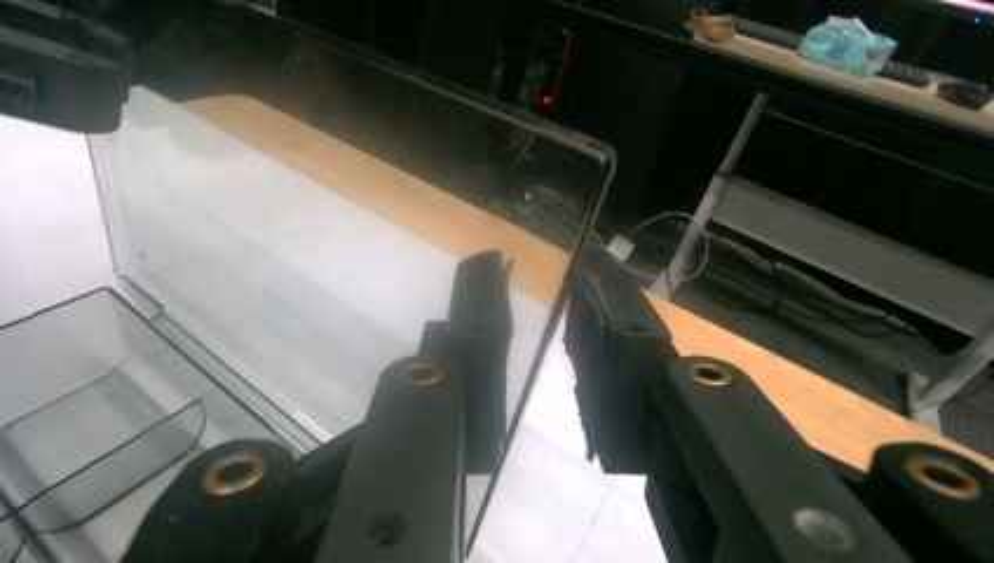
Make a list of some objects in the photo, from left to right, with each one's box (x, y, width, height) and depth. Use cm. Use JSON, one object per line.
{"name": "black keyboard", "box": [731, 16, 200, 71], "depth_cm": 101.4}
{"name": "blue tissue pack", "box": [797, 16, 101, 61], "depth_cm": 94.9}

